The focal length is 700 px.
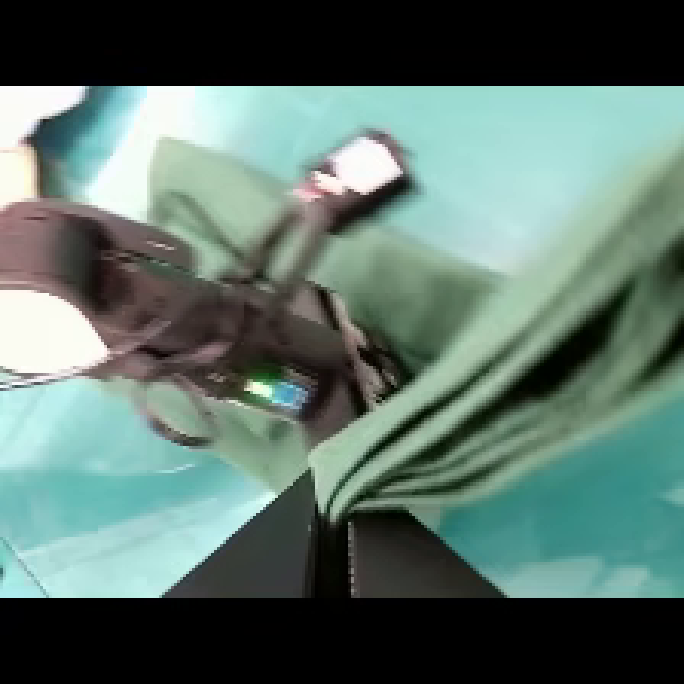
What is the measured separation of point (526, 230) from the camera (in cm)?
41.8

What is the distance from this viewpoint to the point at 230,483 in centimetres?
50.0

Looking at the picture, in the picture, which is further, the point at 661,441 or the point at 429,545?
the point at 661,441

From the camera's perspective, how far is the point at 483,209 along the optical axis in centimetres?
43.2

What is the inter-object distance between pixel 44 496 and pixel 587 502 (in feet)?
1.396

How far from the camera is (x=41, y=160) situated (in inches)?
24.95

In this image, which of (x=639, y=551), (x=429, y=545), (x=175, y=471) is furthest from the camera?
(x=175, y=471)

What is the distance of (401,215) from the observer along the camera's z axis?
1.505 ft

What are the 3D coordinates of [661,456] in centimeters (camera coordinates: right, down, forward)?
(19.5, 4.1, 37.6)

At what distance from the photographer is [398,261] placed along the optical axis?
0.433 m

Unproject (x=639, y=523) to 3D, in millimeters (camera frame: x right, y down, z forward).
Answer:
(184, 77, 377)

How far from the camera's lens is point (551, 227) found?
0.411 metres

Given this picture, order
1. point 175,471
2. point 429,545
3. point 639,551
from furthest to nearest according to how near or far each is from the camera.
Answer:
1. point 175,471
2. point 639,551
3. point 429,545

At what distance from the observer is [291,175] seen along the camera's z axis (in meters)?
0.502

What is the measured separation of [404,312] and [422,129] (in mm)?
127

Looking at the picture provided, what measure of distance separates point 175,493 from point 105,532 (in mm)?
76

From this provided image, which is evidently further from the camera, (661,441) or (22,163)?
(22,163)

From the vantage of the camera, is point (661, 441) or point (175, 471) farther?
point (175, 471)

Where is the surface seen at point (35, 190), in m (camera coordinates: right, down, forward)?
(-0.230, -0.167, 0.616)

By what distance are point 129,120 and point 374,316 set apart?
0.299m

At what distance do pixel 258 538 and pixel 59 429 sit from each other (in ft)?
1.647

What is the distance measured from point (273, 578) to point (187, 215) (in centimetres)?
42.7

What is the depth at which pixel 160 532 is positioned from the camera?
526 mm
